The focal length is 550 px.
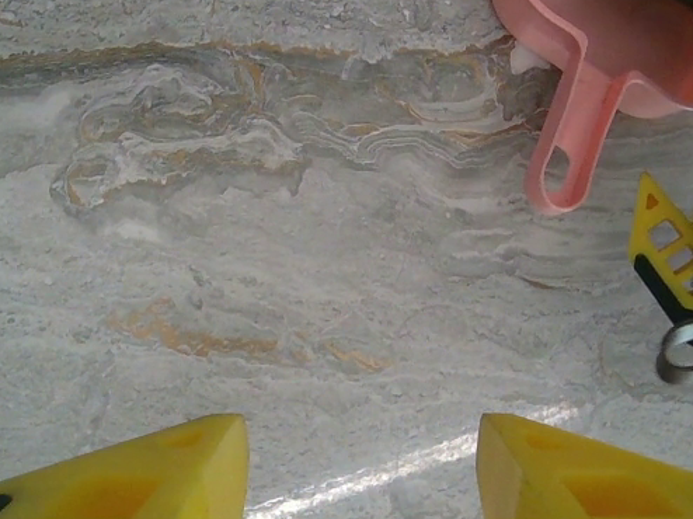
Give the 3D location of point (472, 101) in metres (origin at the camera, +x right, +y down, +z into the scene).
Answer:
(0.060, -0.076, 0.261)

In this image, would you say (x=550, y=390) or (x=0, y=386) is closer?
(x=0, y=386)

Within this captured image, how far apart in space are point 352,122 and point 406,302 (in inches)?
3.38

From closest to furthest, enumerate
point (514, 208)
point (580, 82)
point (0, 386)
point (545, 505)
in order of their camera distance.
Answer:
point (545, 505), point (0, 386), point (580, 82), point (514, 208)

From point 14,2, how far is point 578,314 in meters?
0.289

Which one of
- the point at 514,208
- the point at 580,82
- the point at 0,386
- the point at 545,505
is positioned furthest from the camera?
the point at 514,208

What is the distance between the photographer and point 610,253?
278mm

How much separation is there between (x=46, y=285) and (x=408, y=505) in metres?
0.185

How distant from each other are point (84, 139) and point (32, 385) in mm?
102

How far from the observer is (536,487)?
6.6cm

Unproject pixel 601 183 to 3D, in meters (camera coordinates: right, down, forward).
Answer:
(0.130, -0.039, 0.276)

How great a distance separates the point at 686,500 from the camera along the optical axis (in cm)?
6.2

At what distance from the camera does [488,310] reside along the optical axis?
264mm

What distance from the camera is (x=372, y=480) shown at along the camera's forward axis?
25.2 centimetres

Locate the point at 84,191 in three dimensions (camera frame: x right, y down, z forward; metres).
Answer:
(-0.108, -0.028, 0.227)

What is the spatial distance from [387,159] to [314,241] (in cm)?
5.1

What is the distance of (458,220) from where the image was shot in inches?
10.24

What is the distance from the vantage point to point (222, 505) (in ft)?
0.265

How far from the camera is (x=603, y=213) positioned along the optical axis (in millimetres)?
277

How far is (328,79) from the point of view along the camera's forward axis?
0.810 feet

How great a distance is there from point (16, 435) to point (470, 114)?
241mm

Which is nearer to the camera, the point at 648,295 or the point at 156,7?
the point at 156,7

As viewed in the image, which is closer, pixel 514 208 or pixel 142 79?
pixel 142 79
